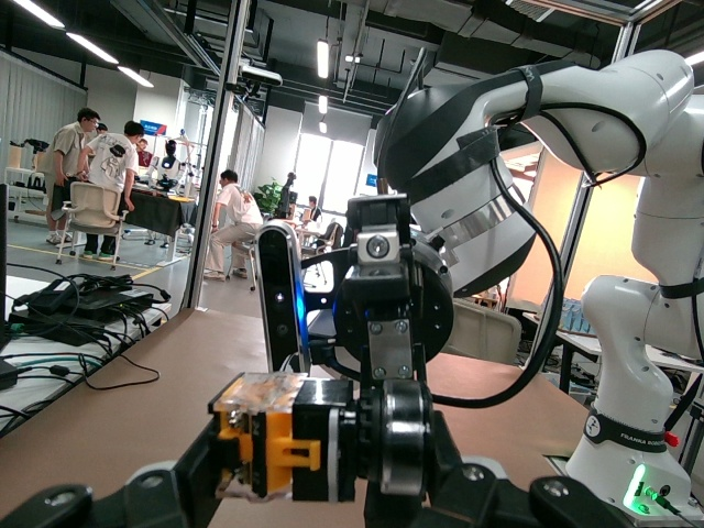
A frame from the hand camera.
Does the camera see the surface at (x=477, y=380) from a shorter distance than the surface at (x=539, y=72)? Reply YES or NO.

NO

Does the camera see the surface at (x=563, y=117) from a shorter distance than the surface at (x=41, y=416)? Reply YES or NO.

YES

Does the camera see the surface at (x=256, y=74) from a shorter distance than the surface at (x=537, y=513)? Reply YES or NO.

NO

